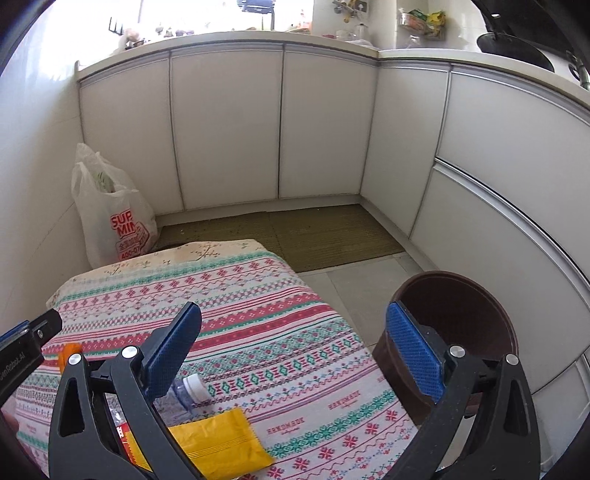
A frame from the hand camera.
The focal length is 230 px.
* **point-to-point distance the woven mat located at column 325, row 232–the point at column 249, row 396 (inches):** 30.0
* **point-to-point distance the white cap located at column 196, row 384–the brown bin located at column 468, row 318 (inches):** 18.3
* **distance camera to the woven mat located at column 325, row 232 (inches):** 36.1
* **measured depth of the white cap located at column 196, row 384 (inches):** 7.1
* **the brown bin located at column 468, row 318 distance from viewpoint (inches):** 13.0
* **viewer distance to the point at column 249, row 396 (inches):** 8.0
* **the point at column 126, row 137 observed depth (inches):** 23.2
